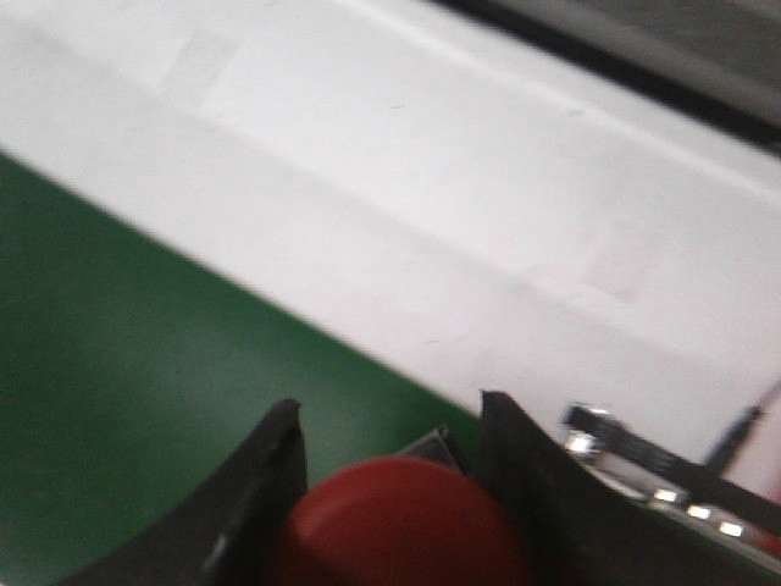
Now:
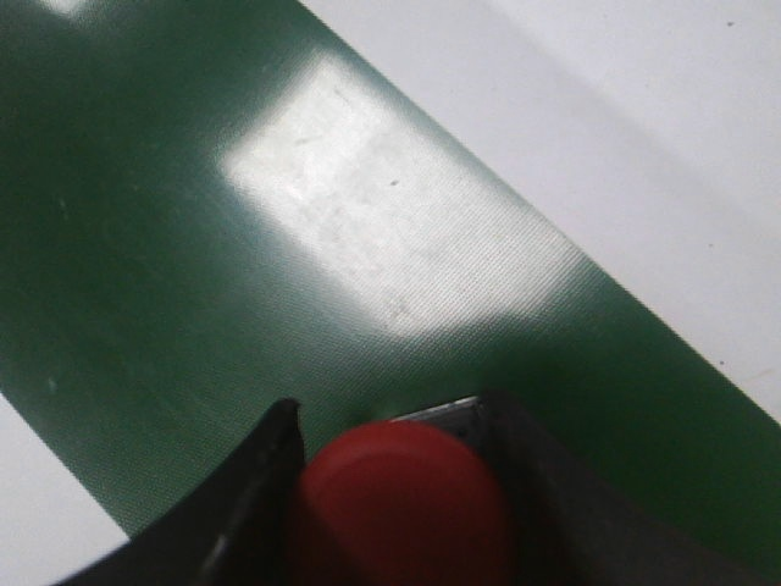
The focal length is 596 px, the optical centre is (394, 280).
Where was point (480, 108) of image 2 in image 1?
[217, 219]
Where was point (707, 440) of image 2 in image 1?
[347, 397]
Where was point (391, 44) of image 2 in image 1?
[145, 193]
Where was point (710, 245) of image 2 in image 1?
[392, 268]
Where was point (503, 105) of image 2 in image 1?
[233, 213]
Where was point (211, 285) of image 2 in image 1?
[18, 399]
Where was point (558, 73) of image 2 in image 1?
[265, 181]
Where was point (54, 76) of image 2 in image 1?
out of view
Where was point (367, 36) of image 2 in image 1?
[127, 192]
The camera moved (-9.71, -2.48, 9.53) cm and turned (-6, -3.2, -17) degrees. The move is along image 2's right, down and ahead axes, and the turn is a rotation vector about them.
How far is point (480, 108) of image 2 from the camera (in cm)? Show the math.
Same point in image 1: (217, 219)
Lens distortion: small
Without the rotation = (217, 219) rotated by (6, 3.2, 17) degrees = (284, 112)
Parallax in x = 284 - 480 = -196 px
Pixels from centre = 284 - 394 = -110 px
Depth = (focal length × move right - pixels from centre × move ahead) / parallax = (596 × (-9.71) - (-110) × 9.53) / (-196) = (-5787.16 - (-1048.3)) / (-196) = -4738.86 / (-196) = 24.2 cm
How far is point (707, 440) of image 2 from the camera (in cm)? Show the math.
Same point in image 1: (347, 397)
Lens distortion: small
Without the rotation = (347, 397) rotated by (6, 3.2, 17) degrees = (358, 320)
Parallax in x = 358 - 707 = -349 px
Pixels from centre = 358 - 394 = -36 px
Depth = (focal length × move right - pixels from centre × move ahead) / parallax = (596 × (-9.71) - (-36) × 9.53) / (-349) = (-5787.16 - (-343.08)) / (-349) = -5444.08 / (-349) = 15.6 cm
